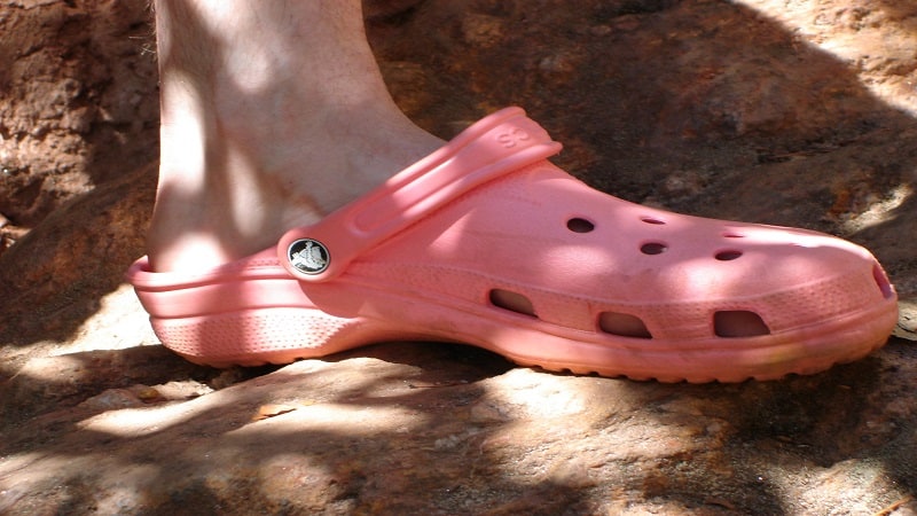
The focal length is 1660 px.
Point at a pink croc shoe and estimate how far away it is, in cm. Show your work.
Pixel: (530, 280)
Endpoints: (134, 268), (891, 291)
Size in the image = sqrt((891 - 134)^2 + (291 - 268)^2) = 757 px
True size: about 28.5 cm
Depth = focal length * true size / size in the image = 1660 * 28.5 / 757 = 62.5 cm
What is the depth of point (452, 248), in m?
0.63
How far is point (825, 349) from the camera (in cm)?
56.9
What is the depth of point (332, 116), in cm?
66.5
